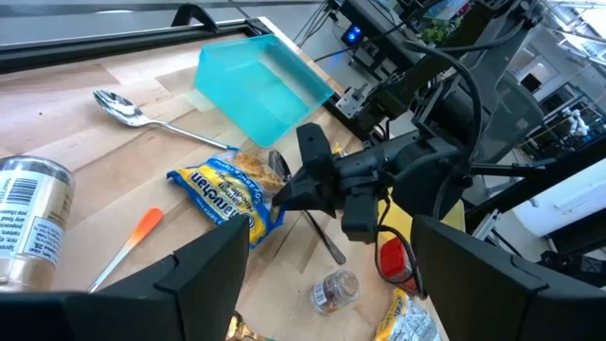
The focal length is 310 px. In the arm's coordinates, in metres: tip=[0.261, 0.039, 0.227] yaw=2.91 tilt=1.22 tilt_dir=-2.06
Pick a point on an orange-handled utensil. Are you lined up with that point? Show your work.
Orange-handled utensil: pixel (154, 214)
Where the gripper would land, going straight down: below the picture
Error right in the picture ≈ -0.046 m
Error up in the picture ≈ 0.140 m
Picture right, in the arm's axes = (cos(yaw), sin(yaw)) = (cos(2.91), sin(2.91)) = (-0.973, 0.230)
Picture up, in the arm's axes = (-sin(yaw), cos(yaw)) = (-0.230, -0.973)
Move = error right * picture right + error up * picture up = -0.046 * (-0.973, 0.230) + 0.140 * (-0.230, -0.973) = (0.013, -0.147) m
Goal = tip + move = (0.261, 0.039) + (0.013, -0.147) = (0.274, -0.108) m
Distance to move = sqrt(0.013^2 + (-0.147)^2) = 0.148 m
Lined up (within 0.02 m)? 0.148 >= 0.02, so no
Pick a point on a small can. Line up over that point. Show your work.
Small can: pixel (36, 180)
Where the gripper would land, going straight down: below the picture
Error right in the picture ≈ -0.136 m
Error up in the picture ≈ 0.098 m
Picture right, in the arm's axes = (cos(yaw), sin(yaw)) = (cos(2.91), sin(2.91)) = (-0.973, 0.230)
Picture up, in the arm's axes = (-sin(yaw), cos(yaw)) = (-0.230, -0.973)
Move = error right * picture right + error up * picture up = -0.136 * (-0.973, 0.230) + 0.098 * (-0.230, -0.973) = (0.110, -0.127) m
Goal = tip + move = (0.261, 0.039) + (0.110, -0.127) = (0.371, -0.088) m
Distance to move = sqrt(0.110^2 + (-0.127)^2) = 0.168 m
Lined up before moving (within 0.02 m)? 0.168 >= 0.02, so no
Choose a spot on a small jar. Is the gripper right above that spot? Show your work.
Small jar: pixel (335, 289)
Where the gripper would land, going straight down: below the picture
Error right in the picture ≈ 0.167 m
Error up in the picture ≈ 0.097 m
Picture right, in the arm's axes = (cos(yaw), sin(yaw)) = (cos(2.91), sin(2.91)) = (-0.973, 0.230)
Picture up, in the arm's axes = (-sin(yaw), cos(yaw)) = (-0.230, -0.973)
Move = error right * picture right + error up * picture up = 0.167 * (-0.973, 0.230) + 0.097 * (-0.230, -0.973) = (-0.185, -0.056) m
Goal = tip + move = (0.261, 0.039) + (-0.185, -0.056) = (0.076, -0.017) m
Distance to move = sqrt((-0.185)^2 + (-0.056)^2) = 0.193 m
Lined up (within 0.02 m)? 0.193 >= 0.02, so no
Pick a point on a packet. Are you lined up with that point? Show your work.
Packet: pixel (232, 185)
Where the gripper would land, going straight down: below the picture
Error right in the picture ≈ 0.021 m
Error up in the picture ≈ 0.195 m
Picture right, in the arm's axes = (cos(yaw), sin(yaw)) = (cos(2.91), sin(2.91)) = (-0.973, 0.230)
Picture up, in the arm's axes = (-sin(yaw), cos(yaw)) = (-0.230, -0.973)
Move = error right * picture right + error up * picture up = 0.021 * (-0.973, 0.230) + 0.195 * (-0.230, -0.973) = (-0.065, -0.185) m
Goal = tip + move = (0.261, 0.039) + (-0.065, -0.185) = (0.196, -0.146) m
Distance to move = sqrt((-0.065)^2 + (-0.185)^2) = 0.196 m
Lined up (within 0.02 m)? 0.196 >= 0.02, so no
